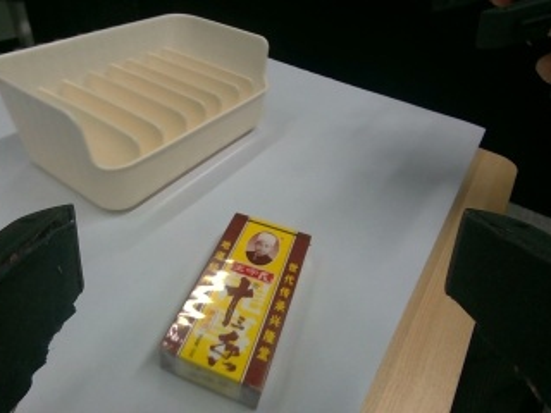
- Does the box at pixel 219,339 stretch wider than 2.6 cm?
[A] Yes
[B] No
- [A] Yes
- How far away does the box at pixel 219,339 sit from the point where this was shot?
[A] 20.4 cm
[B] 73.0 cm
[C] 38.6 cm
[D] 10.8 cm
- [A] 20.4 cm
